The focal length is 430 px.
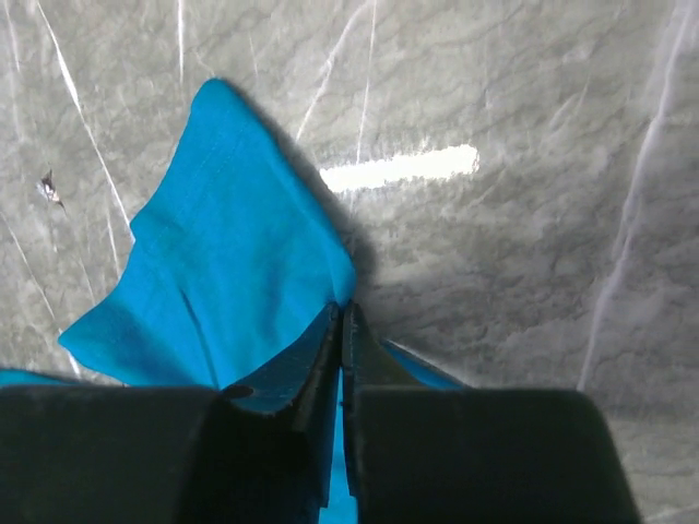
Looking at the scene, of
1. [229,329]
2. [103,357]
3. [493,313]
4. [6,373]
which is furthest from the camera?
[6,373]

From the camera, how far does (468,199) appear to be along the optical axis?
123 mm

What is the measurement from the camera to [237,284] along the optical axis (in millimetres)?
165

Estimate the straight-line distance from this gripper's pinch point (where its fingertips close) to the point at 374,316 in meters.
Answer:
0.01

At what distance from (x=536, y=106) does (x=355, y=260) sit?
71 millimetres

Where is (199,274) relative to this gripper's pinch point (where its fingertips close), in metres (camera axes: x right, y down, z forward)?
(-0.059, -0.012, 0.025)

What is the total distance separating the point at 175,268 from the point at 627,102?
0.16 m

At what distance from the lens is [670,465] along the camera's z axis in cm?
11.9

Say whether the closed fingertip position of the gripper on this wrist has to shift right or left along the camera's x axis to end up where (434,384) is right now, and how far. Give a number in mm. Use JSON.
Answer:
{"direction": "right", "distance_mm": 30}

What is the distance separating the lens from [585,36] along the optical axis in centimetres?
10.0

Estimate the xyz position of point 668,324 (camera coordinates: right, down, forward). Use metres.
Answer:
(0.080, 0.017, 0.109)

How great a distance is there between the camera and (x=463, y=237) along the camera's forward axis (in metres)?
0.13

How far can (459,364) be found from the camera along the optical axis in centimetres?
13.9

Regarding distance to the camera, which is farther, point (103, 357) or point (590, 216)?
point (103, 357)

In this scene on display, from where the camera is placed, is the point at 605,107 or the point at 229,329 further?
the point at 229,329

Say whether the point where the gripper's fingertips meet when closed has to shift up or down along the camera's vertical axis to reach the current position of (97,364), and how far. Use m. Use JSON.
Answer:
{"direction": "down", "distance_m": 0.032}

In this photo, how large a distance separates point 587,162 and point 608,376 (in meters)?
0.06

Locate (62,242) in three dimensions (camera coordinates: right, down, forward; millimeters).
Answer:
(-152, -9, 218)

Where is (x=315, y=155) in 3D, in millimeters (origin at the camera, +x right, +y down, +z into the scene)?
(-14, -34, 140)

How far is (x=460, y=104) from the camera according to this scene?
0.12 meters

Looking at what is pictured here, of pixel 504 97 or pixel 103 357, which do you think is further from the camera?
pixel 103 357

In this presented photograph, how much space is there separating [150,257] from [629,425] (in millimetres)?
183

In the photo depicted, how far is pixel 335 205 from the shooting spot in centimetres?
14.2

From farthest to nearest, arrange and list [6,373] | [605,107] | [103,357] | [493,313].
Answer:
[6,373] → [103,357] → [493,313] → [605,107]

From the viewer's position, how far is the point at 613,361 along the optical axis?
0.12 meters

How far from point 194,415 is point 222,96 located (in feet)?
0.45
